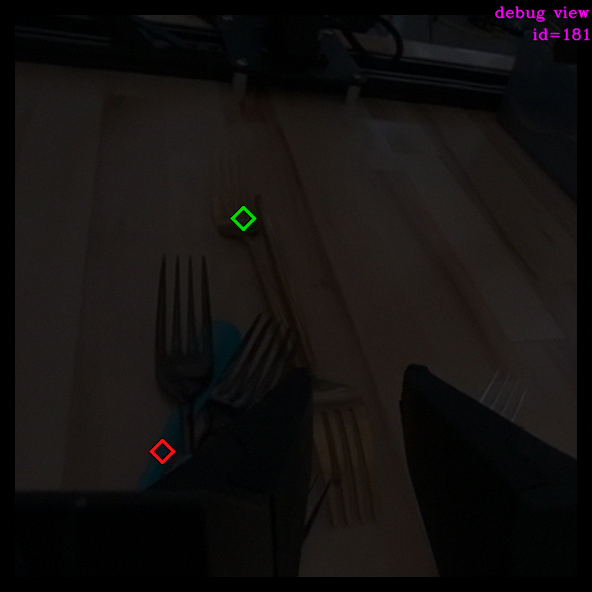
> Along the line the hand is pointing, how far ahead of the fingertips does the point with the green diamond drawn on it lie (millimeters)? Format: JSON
{"value_mm": 214}
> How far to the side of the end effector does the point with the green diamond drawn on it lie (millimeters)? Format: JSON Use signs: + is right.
{"right_mm": -55}
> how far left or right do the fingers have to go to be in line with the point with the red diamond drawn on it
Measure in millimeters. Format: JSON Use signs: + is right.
{"right_mm": -71}
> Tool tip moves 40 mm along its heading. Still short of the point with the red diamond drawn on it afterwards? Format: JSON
{"value": true}
